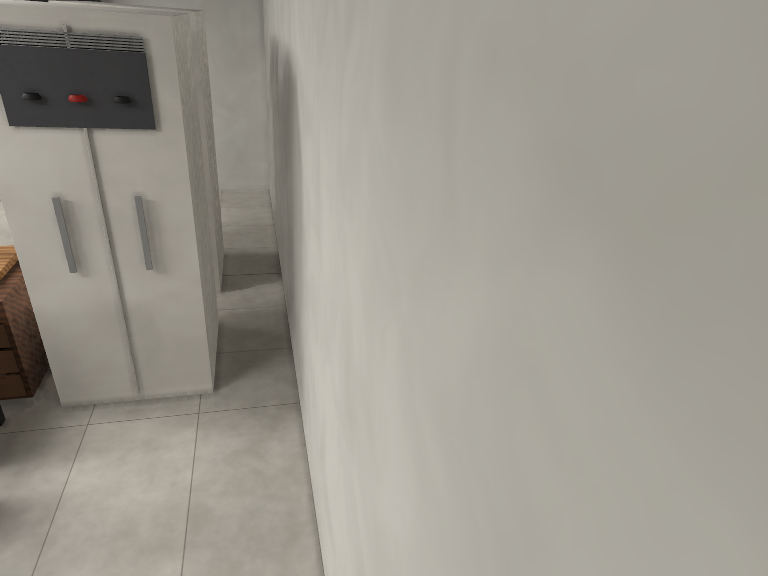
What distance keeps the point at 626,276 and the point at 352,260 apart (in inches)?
36.32

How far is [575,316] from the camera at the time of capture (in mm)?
368

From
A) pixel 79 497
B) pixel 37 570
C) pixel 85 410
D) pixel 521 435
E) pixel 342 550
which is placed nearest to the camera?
pixel 521 435

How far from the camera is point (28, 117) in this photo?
2245 millimetres

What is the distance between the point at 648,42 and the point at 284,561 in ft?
8.11

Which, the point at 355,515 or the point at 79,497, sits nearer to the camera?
the point at 355,515

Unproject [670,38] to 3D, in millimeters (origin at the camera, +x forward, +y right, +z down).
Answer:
(273, 154, -134)

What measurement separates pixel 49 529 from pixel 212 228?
2324 mm

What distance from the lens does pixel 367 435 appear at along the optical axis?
113.7 centimetres

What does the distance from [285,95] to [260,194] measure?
12.062 feet

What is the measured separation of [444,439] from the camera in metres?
0.65

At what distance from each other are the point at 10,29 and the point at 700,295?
270.8 cm

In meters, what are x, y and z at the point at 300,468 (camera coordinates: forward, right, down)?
(2.728, -0.449, 0.970)

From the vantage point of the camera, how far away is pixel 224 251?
197.88 inches

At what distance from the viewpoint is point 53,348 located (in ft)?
9.21

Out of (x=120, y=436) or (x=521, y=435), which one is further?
(x=120, y=436)

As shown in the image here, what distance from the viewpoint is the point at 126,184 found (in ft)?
8.18

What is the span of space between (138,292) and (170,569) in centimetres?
138.7

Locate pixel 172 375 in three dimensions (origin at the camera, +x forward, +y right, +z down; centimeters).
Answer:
(307.0, -127.8, 52.9)

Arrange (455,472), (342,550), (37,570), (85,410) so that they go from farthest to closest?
(85,410) → (37,570) → (342,550) → (455,472)

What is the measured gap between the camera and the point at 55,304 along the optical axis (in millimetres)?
2693

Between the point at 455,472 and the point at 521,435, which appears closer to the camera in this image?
the point at 521,435

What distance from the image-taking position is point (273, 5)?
382.2 cm
